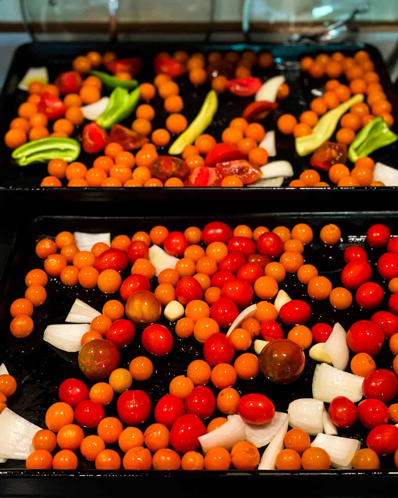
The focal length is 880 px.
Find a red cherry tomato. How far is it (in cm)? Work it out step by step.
Pixel: (186, 433)
Opposite edges: (177, 451), (196, 415)
Apparent span = √((196 − 177)² + (451 − 415)²) = 41 px
Actual span ≈ 3.2 cm
Depth = focal length × actual span / apparent span = 880 × 3.2 / 41 = 68.7 cm
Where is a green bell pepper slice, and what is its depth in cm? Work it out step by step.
Pixel: (324, 127)
Opposite edges: (297, 153), (362, 93)
Apparent span = √((362 − 297)² + (153 − 93)²) = 88 px
Actual span ≈ 9.1 cm
Depth = focal length × actual span / apparent span = 880 × 9.1 / 88 = 91.0 cm
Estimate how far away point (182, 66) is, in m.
0.97
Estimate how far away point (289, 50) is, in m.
0.98
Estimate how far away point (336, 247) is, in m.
0.82
